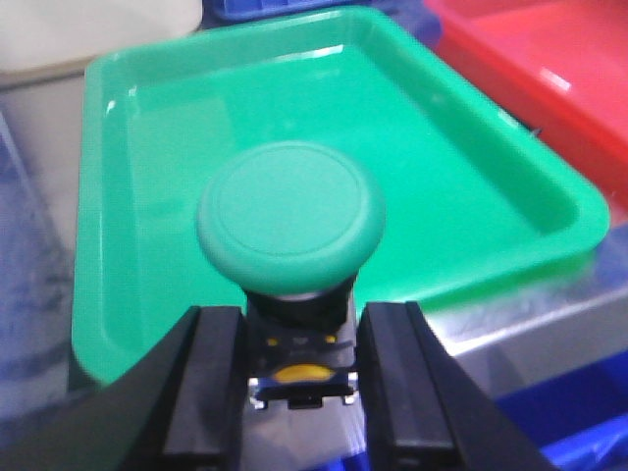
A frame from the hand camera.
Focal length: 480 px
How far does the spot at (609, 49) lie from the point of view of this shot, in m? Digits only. 0.424
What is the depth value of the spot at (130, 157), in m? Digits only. 0.350
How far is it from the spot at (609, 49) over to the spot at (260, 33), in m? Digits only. 0.306
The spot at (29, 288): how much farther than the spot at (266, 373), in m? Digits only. 0.160
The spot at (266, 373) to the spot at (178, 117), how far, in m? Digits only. 0.314
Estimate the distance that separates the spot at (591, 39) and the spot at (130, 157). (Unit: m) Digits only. 0.412
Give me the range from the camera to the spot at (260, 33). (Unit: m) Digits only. 0.433
